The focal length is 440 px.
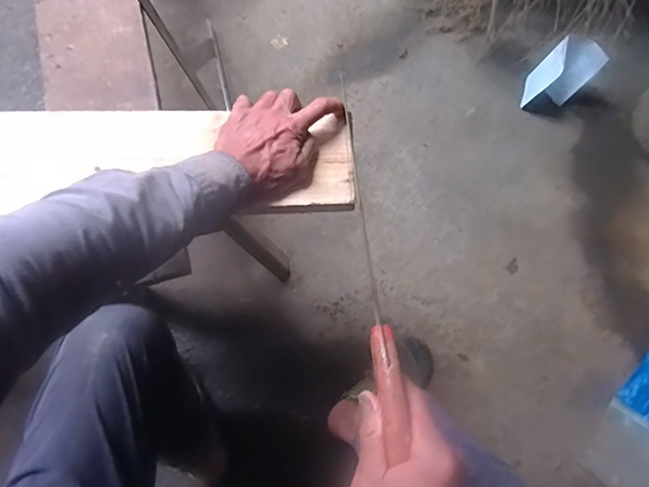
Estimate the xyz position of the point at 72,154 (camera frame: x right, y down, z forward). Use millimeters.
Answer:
(-287, -101, 501)

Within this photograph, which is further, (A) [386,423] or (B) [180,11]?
(B) [180,11]

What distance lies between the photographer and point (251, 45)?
1123 mm

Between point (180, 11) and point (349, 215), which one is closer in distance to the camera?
point (349, 215)

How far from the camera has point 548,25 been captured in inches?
41.20

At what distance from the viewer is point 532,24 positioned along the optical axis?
105.5cm

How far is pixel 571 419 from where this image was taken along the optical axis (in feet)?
2.85

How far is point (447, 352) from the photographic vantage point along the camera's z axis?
91.5 cm

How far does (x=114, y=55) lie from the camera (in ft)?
1.81

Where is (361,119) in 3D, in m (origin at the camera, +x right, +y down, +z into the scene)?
(0.090, -0.301, 1.064)

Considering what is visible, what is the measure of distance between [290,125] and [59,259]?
26.8cm

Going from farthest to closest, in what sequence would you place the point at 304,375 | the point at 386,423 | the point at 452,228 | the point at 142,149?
the point at 452,228
the point at 304,375
the point at 142,149
the point at 386,423

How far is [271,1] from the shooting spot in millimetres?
1164

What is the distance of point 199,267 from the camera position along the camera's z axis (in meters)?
0.95

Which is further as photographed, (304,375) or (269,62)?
(269,62)

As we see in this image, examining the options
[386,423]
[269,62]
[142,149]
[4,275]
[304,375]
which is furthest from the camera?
[269,62]

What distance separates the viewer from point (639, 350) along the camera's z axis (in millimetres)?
888

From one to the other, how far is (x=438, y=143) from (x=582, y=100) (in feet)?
1.23

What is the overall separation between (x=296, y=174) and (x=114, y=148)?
0.22 m

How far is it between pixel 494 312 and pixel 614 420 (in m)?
0.30

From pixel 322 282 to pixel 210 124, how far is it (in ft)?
1.64

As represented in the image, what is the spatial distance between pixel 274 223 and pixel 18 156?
541 millimetres

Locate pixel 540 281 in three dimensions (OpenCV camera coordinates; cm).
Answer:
(46.1, 8.2, 93.8)
